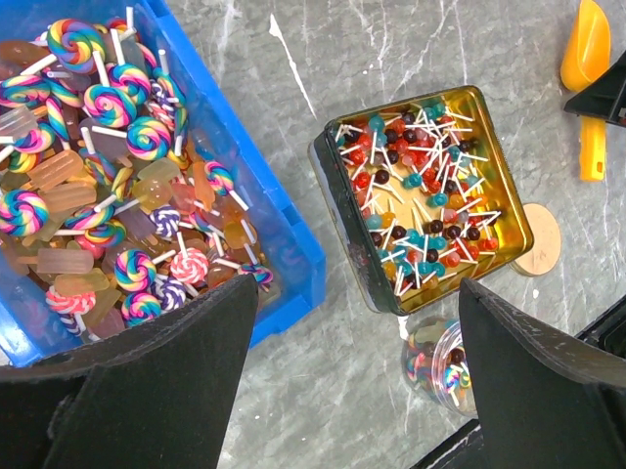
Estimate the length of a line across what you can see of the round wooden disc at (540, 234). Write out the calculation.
Physical span ≈ 8.1 cm
Opposite edges: (531, 276), (546, 209)
Span in the image = √((546 − 531)² + (276 − 209)²) = 69 px
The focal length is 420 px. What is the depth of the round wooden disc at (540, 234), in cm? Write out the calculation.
Depth = focal length × physical span ÷ span in the image = 420 × 8.1 ÷ 69 = 49.3 cm
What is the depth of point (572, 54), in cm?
51.6
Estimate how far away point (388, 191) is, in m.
0.407
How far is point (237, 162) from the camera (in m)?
0.252
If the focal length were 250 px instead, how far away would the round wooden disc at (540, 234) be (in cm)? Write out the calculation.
Depth = focal length × physical span ÷ span in the image = 250 × 8.1 ÷ 69 = 29.3 cm
